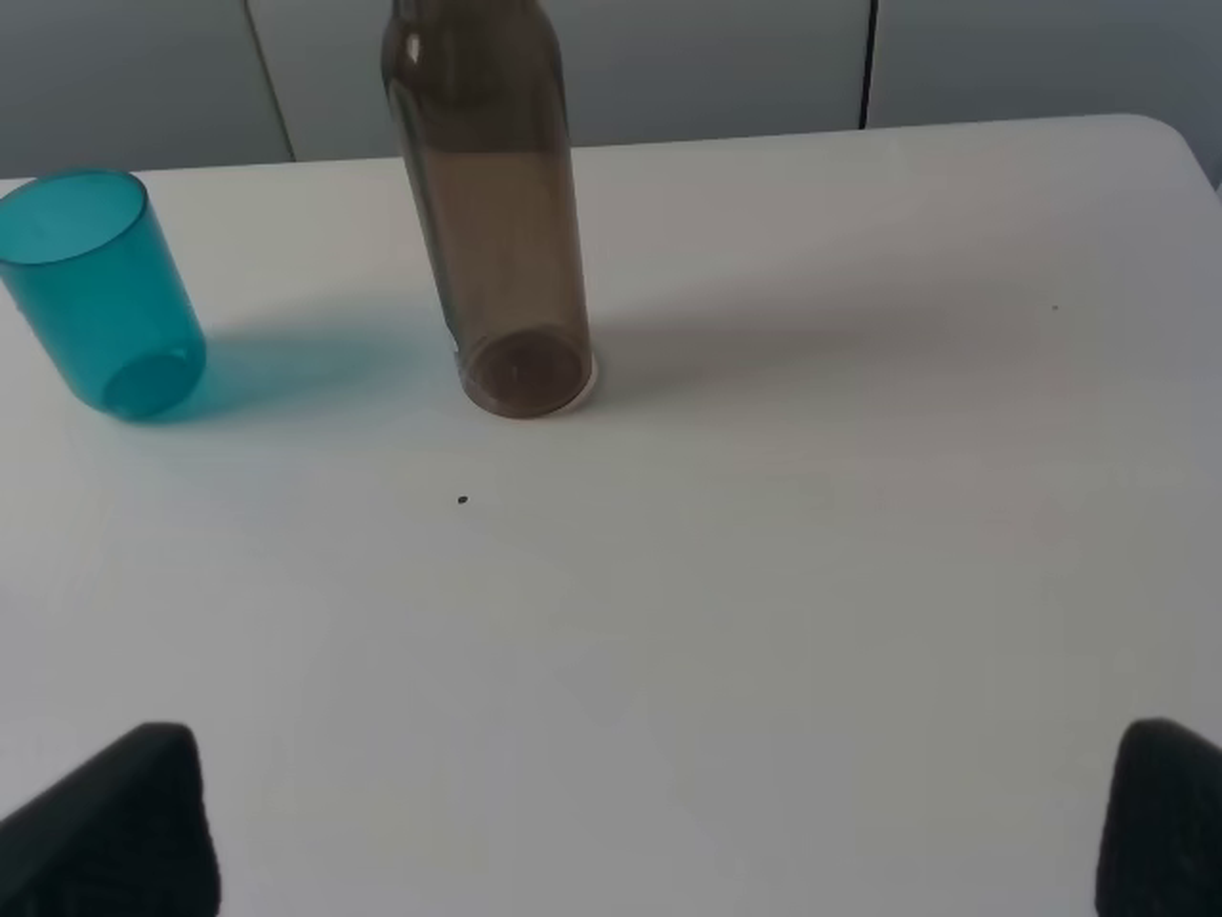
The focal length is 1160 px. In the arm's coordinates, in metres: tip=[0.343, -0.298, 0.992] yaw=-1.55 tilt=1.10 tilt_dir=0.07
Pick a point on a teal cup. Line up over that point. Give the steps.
Teal cup: pixel (102, 291)
Going straight down, the gripper lands: below the picture
Offset right in the picture ≈ -0.225 m
Offset up in the picture ≈ 0.323 m
Picture right, in the arm's axes = (cos(yaw), sin(yaw)) = (cos(-1.55), sin(-1.55)) = (0.021, -1.000)
Picture up, in the arm's axes = (-sin(yaw), cos(yaw)) = (1.000, 0.021)
Move = offset right × picture right + offset up × picture up = -0.225 × (0.021, -1.000) + 0.323 × (1.000, 0.021) = (0.318, 0.232) m
Target = tip + move = (0.343, -0.298) + (0.318, 0.232) = (0.661, -0.066) m
Length of the move = √(0.318² + 0.232²) = 0.394 m
Lined up to begin with (within 0.02 m)? 0.394 ≥ 0.02, so no
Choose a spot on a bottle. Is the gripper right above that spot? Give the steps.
Bottle: pixel (501, 213)
Going straight down, the gripper lands: below the picture
Offset right in the picture ≈ -0.052 m
Offset up in the picture ≈ 0.310 m
Picture right, in the arm's axes = (cos(yaw), sin(yaw)) = (cos(-1.55), sin(-1.55)) = (0.021, -1.000)
Picture up, in the arm's axes = (-sin(yaw), cos(yaw)) = (1.000, 0.021)
Move = offset right × picture right + offset up × picture up = -0.052 × (0.021, -1.000) + 0.310 × (1.000, 0.021) = (0.309, 0.059) m
Target = tip + move = (0.343, -0.298) + (0.309, 0.059) = (0.652, -0.239) m
Length of the move = √(0.309² + 0.059²) = 0.315 m
Lined up (within 0.02 m)? 0.315 ≥ 0.02, so no
